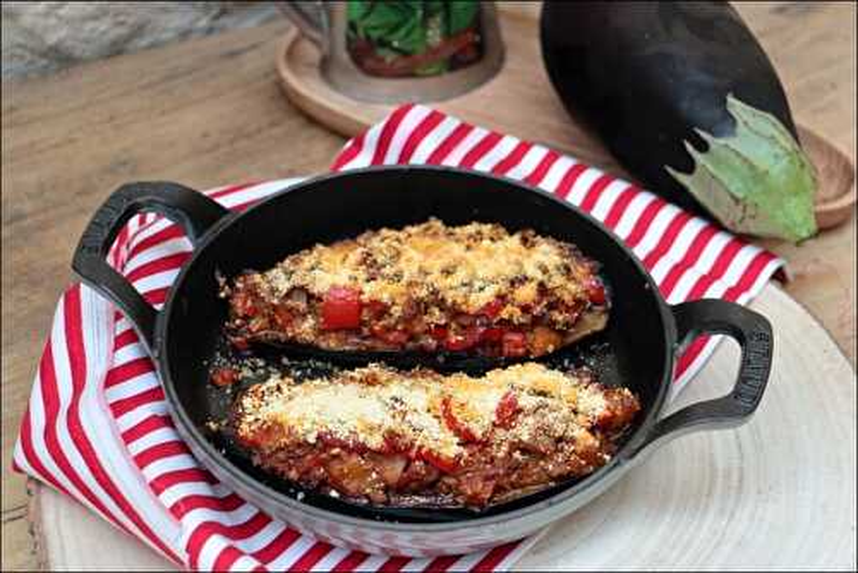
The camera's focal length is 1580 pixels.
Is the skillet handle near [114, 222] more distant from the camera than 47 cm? yes
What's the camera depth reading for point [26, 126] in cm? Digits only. 89.8
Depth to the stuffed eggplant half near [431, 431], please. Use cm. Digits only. 62.5
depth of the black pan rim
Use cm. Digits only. 57.3
